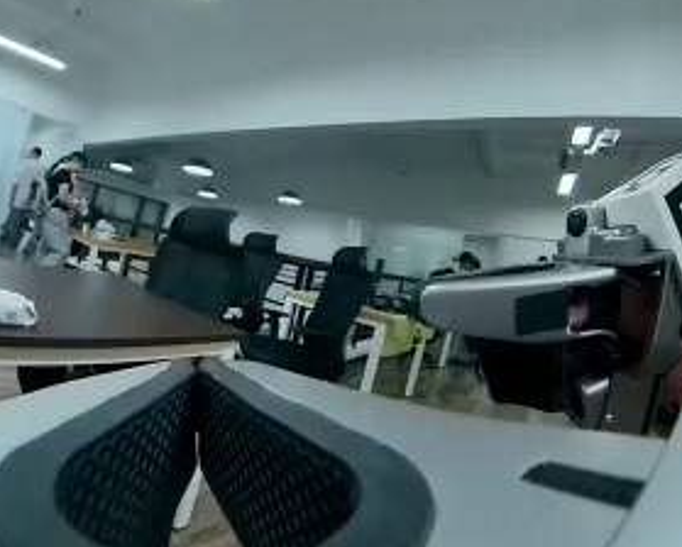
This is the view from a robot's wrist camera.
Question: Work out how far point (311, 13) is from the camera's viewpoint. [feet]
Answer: Close to 10.1 feet.

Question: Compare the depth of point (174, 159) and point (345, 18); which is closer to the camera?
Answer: Point (345, 18) is in front.

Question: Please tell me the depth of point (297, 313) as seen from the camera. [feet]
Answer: It's about 9.6 feet away.

